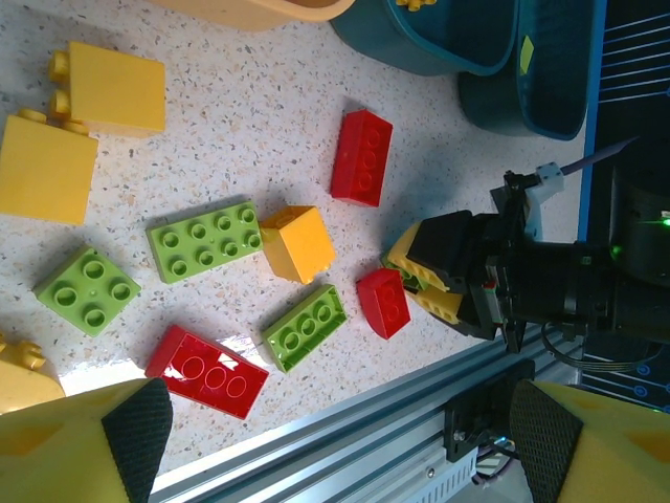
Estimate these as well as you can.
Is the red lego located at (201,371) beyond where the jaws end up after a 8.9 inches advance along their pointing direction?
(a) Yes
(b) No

(b)

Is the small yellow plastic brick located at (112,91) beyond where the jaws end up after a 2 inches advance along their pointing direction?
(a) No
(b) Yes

(b)

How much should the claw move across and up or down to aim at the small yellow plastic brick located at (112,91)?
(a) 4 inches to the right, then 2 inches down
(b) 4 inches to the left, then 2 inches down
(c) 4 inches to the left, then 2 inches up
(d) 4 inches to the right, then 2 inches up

(c)

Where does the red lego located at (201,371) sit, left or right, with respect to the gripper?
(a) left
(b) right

(a)

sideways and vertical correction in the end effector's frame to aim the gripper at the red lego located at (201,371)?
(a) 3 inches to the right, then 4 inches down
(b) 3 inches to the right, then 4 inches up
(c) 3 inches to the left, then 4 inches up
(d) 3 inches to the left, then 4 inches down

(d)

